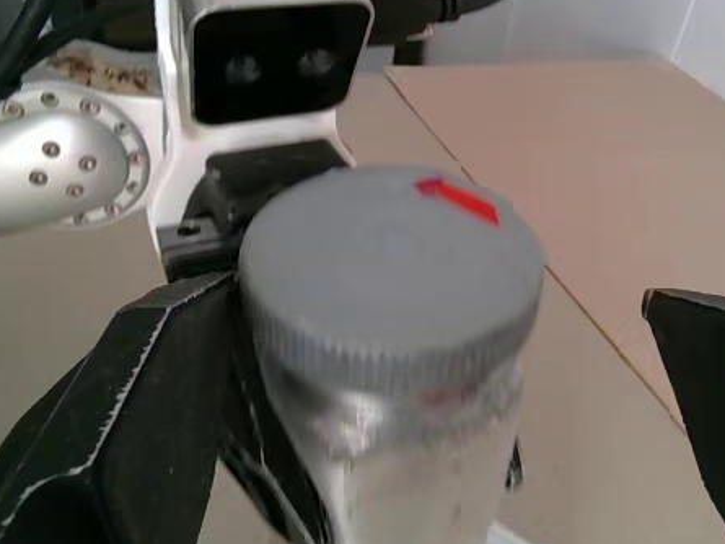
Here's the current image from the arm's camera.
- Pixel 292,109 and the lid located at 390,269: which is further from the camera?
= pixel 292,109
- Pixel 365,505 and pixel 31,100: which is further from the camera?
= pixel 31,100
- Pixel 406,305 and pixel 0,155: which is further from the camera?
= pixel 0,155
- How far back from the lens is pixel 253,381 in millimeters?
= 113
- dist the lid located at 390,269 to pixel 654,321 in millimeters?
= 42
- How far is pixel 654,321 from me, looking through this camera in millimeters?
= 97
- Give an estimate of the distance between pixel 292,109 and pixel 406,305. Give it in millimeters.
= 83
